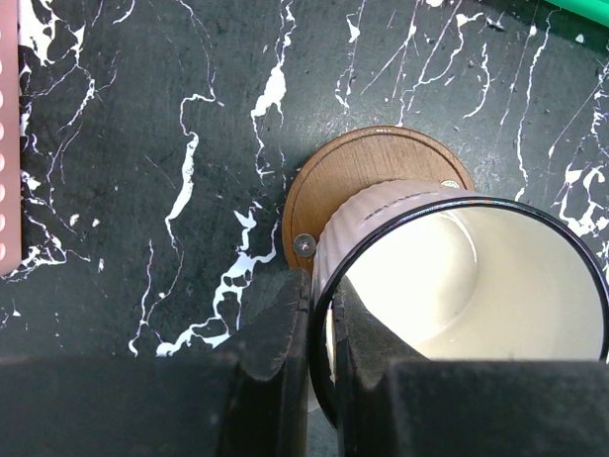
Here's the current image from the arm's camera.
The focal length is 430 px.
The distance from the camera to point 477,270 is 195 millimetres.
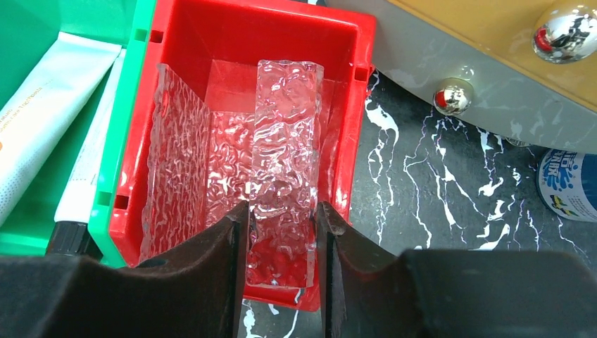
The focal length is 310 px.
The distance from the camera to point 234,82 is 237 millimetres.
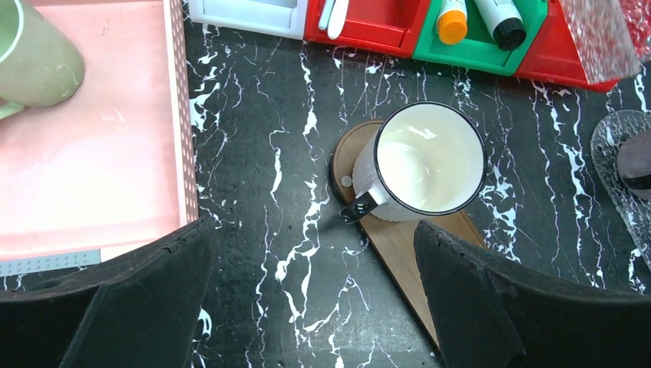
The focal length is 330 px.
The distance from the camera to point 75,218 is 326 millimetres.
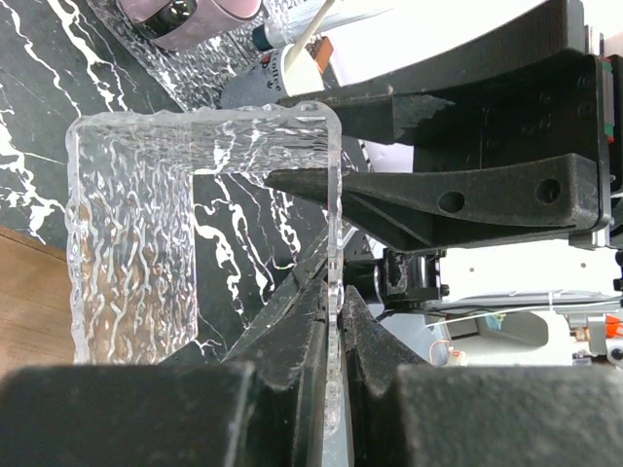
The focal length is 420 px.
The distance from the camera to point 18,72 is 285 millimetres.
